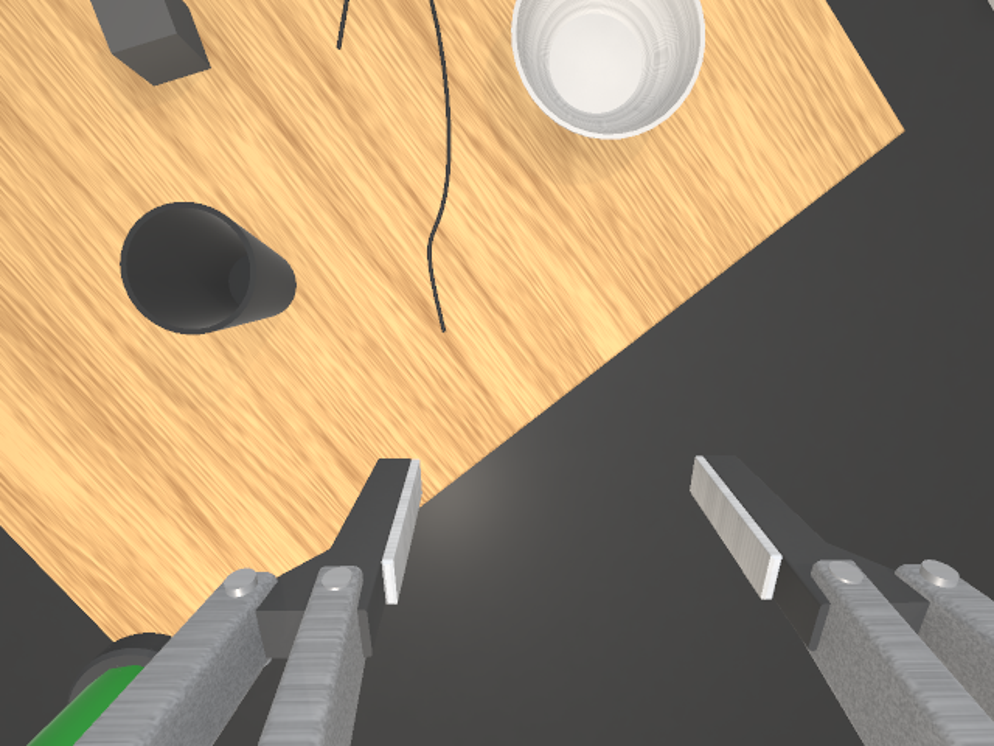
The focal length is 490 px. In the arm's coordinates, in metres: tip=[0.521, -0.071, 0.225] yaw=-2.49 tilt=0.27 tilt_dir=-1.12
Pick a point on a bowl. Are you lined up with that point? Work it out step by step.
Bowl: at (608, 61)
Going straight down, the gripper lands at: (495, 375)
Offset right in the image ≈ 0.078 m
Offset up in the image ≈ 0.214 m
Image right, in the arm's axes = (cos(yaw), sin(yaw)) = (cos(-2.49), sin(-2.49)) = (-0.795, -0.606)
Image up, in the arm's axes = (-sin(yaw), cos(yaw)) = (0.606, -0.795)
Move = offset right · image right + offset up · image up = 0.078 · (-0.795, -0.606) + 0.214 · (0.606, -0.795) = (0.068, -0.217) m
Goal = tip + move = (0.521, -0.071) + (0.068, -0.217) = (0.589, -0.288) m
Length of the move = √(0.068² + (-0.217)²) = 0.227 m
Lined up (within 0.02 m)? 0.227 ≥ 0.02, so no
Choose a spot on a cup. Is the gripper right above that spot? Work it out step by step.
Cup: at (202, 271)
Going straight down, the gripper lands at: (495, 375)
Offset right in the image ≈ -0.183 m
Offset up in the image ≈ 0.070 m
Image right, in the arm's axes = (cos(yaw), sin(yaw)) = (cos(-2.49), sin(-2.49)) = (-0.795, -0.606)
Image up, in the arm's axes = (-sin(yaw), cos(yaw)) = (0.606, -0.795)
Move = offset right · image right + offset up · image up = -0.183 · (-0.795, -0.606) + 0.070 · (0.606, -0.795) = (0.188, 0.055) m
Goal = tip + move = (0.521, -0.071) + (0.188, 0.055) = (0.709, -0.016) m
Length of the move = √(0.188² + 0.055²) = 0.196 m
Lined up (within 0.02 m)? 0.196 ≥ 0.02, so no
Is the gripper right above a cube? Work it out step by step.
Cube: at (152, 38)
Going straight down, the gripper lands at: (495, 375)
Offset right in the image ≈ -0.199 m
Offset up in the image ≈ 0.201 m
Image right, in the arm's axes = (cos(yaw), sin(yaw)) = (cos(-2.49), sin(-2.49)) = (-0.795, -0.606)
Image up, in the arm's axes = (-sin(yaw), cos(yaw)) = (0.606, -0.795)
Move = offset right · image right + offset up · image up = -0.199 · (-0.795, -0.606) + 0.201 · (0.606, -0.795) = (0.280, -0.039) m
Goal = tip + move = (0.521, -0.071) + (0.280, -0.039) = (0.801, -0.110) m
Length of the move = √(0.280² + (-0.039)²) = 0.283 m
Lined up (within 0.02 m)? 0.283 ≥ 0.02, so no
